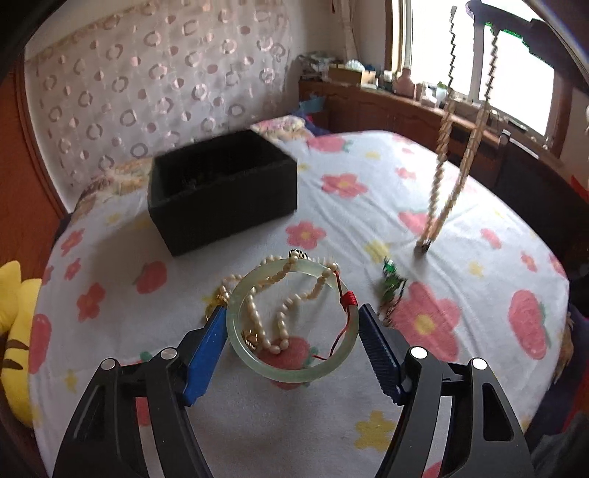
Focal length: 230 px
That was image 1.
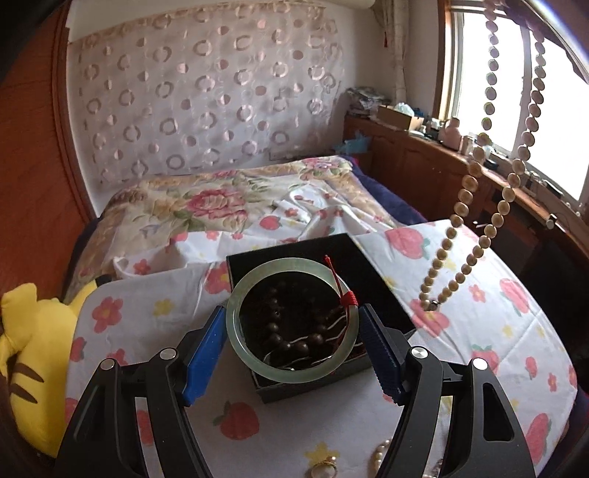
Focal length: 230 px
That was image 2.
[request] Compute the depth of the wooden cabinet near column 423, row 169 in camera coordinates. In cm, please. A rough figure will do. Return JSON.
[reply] {"answer_cm": 129}
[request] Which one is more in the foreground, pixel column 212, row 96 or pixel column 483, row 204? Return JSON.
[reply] {"answer": "pixel column 483, row 204"}
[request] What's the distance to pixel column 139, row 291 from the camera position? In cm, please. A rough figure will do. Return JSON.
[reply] {"answer_cm": 24}
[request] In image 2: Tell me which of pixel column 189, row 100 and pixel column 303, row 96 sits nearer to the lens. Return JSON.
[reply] {"answer": "pixel column 189, row 100"}
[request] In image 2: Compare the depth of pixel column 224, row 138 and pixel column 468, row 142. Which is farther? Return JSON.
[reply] {"answer": "pixel column 224, row 138"}
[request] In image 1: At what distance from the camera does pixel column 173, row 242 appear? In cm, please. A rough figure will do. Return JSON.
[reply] {"answer_cm": 17}
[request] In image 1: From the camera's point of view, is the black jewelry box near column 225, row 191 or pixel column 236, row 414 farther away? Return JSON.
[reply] {"answer": "black jewelry box near column 225, row 191"}
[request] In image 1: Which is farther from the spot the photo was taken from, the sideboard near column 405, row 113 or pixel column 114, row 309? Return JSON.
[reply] {"answer": "sideboard near column 405, row 113"}
